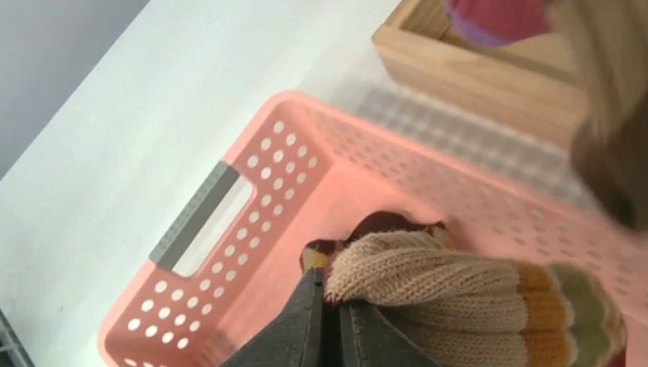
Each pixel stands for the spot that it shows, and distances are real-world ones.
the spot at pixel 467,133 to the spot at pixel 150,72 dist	37.5 cm.
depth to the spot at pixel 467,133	38.6 cm.
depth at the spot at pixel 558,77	37.0 cm.
